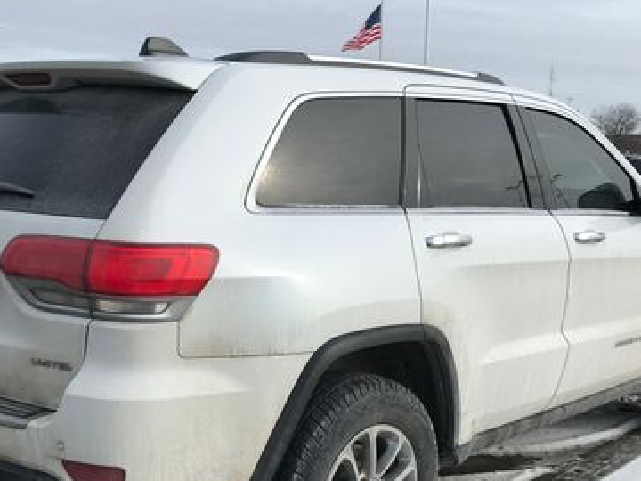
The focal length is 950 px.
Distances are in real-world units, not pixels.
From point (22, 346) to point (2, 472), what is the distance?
0.37m

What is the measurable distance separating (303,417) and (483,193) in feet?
4.19

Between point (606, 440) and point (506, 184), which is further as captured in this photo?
point (606, 440)

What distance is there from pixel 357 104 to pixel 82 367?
1.35m

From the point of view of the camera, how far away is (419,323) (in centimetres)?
313

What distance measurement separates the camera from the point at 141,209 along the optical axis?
101 inches

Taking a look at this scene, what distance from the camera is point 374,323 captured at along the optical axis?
2.96 metres

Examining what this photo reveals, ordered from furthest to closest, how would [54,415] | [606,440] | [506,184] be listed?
[606,440] → [506,184] → [54,415]

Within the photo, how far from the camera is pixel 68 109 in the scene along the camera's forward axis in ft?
9.87

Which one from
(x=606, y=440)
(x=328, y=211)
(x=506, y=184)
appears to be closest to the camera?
(x=328, y=211)

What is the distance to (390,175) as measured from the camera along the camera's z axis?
10.9ft

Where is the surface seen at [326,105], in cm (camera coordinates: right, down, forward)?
(2, -44, 317)

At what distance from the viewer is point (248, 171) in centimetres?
280

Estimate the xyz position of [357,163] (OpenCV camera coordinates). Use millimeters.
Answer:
(121, -257, 3204)

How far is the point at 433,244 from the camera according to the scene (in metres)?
3.24

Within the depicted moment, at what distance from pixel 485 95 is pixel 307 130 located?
3.53 feet

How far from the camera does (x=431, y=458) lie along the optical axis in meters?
3.27

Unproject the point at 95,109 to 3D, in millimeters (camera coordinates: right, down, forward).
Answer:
(-690, -399, 2946)

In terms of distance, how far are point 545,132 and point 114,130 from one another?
2.08 metres

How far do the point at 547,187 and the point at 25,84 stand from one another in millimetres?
2127

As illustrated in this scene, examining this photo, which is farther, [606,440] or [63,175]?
[606,440]

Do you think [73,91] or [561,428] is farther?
[561,428]

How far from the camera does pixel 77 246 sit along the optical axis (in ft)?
8.34
